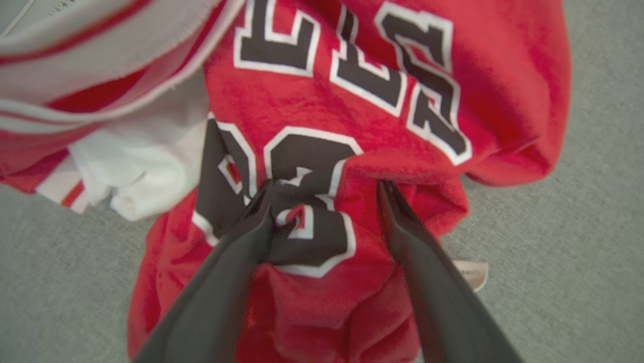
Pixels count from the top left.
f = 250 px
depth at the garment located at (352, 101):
0.08 metres
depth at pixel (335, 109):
0.09 metres
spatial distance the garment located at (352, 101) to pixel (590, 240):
0.15 metres
